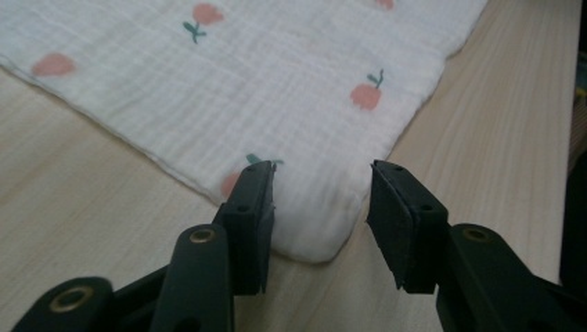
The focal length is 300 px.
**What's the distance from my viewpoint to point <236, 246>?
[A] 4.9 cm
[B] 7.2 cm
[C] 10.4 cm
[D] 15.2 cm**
B

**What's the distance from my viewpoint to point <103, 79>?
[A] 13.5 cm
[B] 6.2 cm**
A

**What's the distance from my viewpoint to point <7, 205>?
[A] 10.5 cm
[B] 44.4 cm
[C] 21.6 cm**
A

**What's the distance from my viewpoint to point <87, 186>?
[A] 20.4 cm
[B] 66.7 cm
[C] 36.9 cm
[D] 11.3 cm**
D

